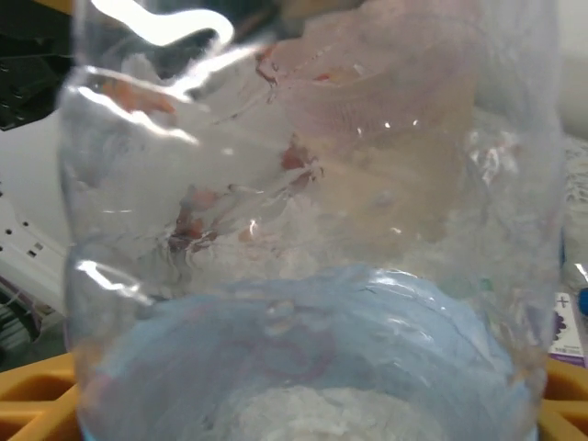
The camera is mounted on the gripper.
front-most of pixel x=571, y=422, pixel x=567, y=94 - pixel x=571, y=422
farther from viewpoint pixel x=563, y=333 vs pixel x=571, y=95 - pixel x=571, y=95
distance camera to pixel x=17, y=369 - 7.2 centimeters
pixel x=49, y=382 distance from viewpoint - 7.2 centimeters
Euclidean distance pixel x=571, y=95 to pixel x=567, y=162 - 14.7 centimeters
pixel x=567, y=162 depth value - 59.8 centimeters
